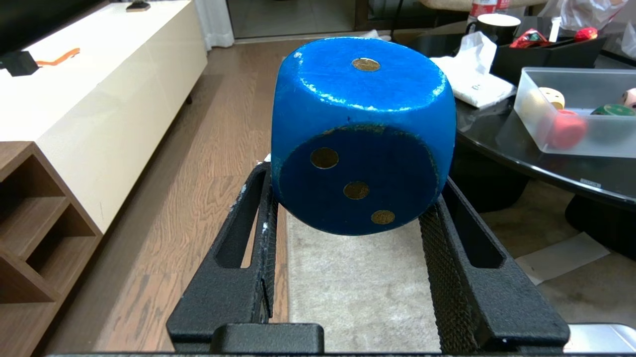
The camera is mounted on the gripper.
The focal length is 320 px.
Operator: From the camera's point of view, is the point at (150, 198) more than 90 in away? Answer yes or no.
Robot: no
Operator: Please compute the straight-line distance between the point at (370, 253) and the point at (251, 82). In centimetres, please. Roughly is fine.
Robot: 124 cm
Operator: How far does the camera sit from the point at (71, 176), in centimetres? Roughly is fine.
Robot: 72 cm
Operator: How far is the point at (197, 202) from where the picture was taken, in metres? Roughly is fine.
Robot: 1.06 m
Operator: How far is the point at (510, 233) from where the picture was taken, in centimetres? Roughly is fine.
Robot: 91 cm
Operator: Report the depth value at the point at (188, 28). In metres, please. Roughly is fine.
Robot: 1.41 m
